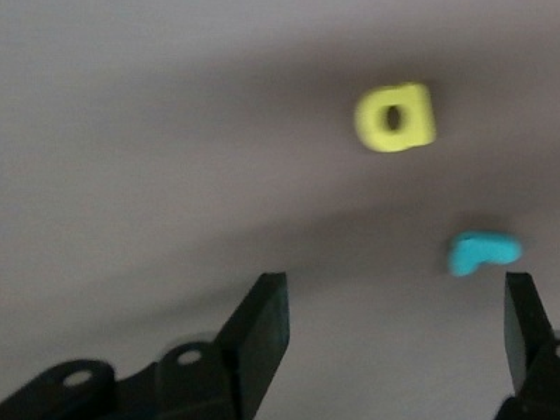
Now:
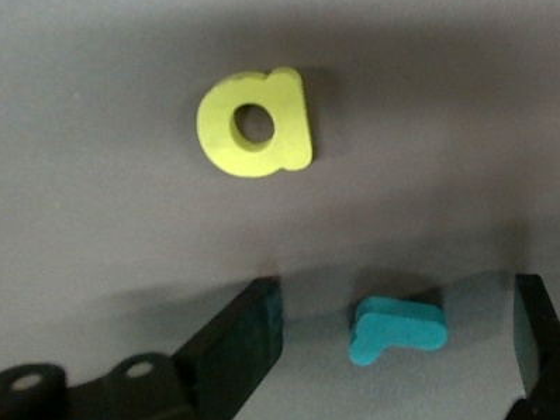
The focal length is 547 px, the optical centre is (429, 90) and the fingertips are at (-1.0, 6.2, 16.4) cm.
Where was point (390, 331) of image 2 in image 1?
[480, 252]
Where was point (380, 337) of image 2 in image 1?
[474, 256]
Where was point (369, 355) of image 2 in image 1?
[466, 268]
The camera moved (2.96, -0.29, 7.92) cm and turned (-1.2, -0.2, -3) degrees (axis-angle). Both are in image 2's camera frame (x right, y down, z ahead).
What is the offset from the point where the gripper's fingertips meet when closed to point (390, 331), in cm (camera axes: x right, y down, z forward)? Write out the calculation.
Same point in image 1: (480, 252)
Lens distortion: small
Corrected for the turn = (480, 252) rotated by (1.2, 0.2, 3) degrees = (473, 242)
Disparity in y = 242 − 331 = -89 px
Pixels from centre = 242 − 90 = 152 px
Depth = (focal length × move down − pixels from centre × move ahead) ÷ disparity = (547 × (-0.29) − 152 × 7.92) ÷ (-89) = (-158.63 − 1203.84) ÷ (-89) = -1362.47 ÷ (-89) = 15.3 cm
Right of the camera = (x − centre x) × depth ÷ focal length = (390 − 429) × 15.3 ÷ 547 = -1.1 cm
Down from the camera = (y − centre y) × depth ÷ focal length = (331 − 90) × 15.3 ÷ 547 = 6.7 cm
From the fingertips = (right, down, depth) − fingertips = (-1.1, 6.7, 15.3) − (-1.0, 6.2, 16.4) = (-0.1, 0.5, -1.1) cm
Would closing now pinch that exact spot? yes
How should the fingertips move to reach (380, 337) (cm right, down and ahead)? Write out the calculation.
Same point in image 1: (474, 256)
Lens distortion: small
Corrected for the turn = (474, 256) rotated by (1.2, 0.2, 3) degrees = (467, 246)
Disparity in y = 246 − 337 = -91 px
Pixels from centre = 246 − 90 = 156 px
Depth = (focal length × move down − pixels from centre × move ahead) ÷ disparity = (547 × (-0.29) − 156 × 7.92) ÷ (-91) = (-158.63 − 1235.52) ÷ (-91) = -1394.15 ÷ (-91) = 15.3 cm
Right of the camera = (x − centre x) × depth ÷ focal length = (380 − 429) × 15.3 ÷ 547 = -1.4 cm
Down from the camera = (y − centre y) × depth ÷ focal length = (337 − 90) × 15.3 ÷ 547 = 6.9 cm
From the fingertips = (right, down, depth) − fingertips = (-1.4, 6.9, 15.3) − (-1.0, 6.2, 16.4) = (-0.4, 0.7, -1.1) cm
Would closing now pinch that exact spot? yes
